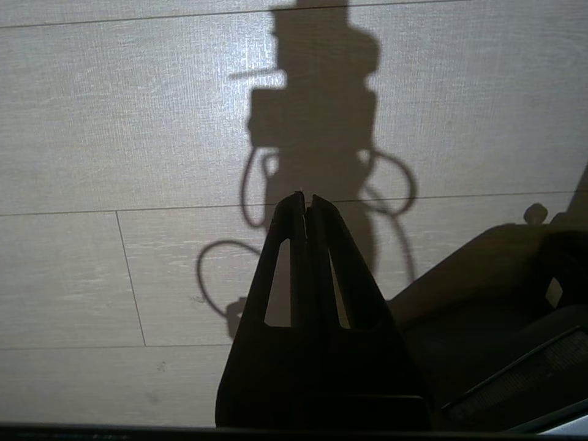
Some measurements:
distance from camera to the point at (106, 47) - 388 millimetres.
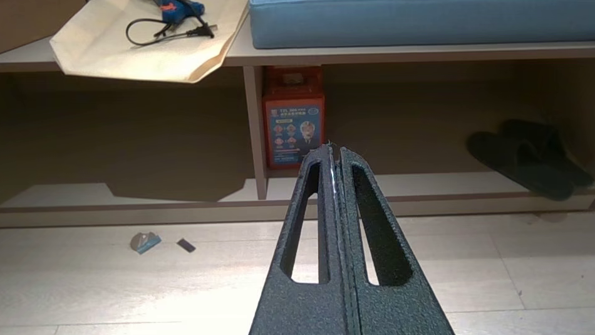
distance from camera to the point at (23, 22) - 743 millimetres.
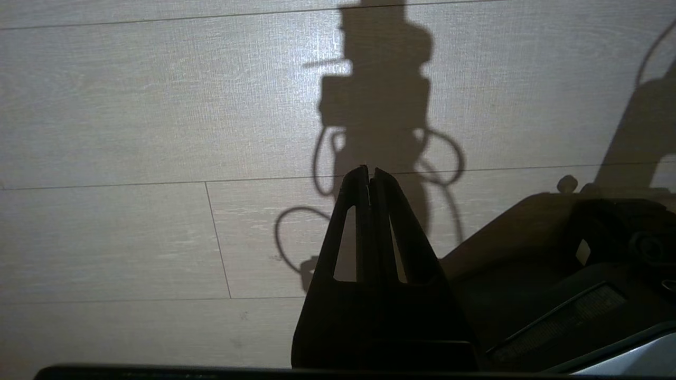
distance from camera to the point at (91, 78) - 416 millimetres.
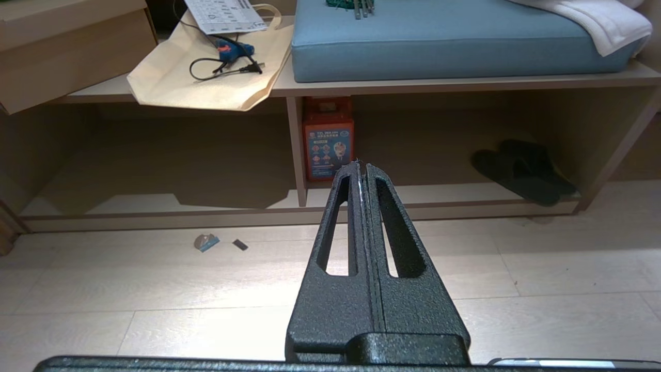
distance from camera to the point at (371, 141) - 1144 millimetres.
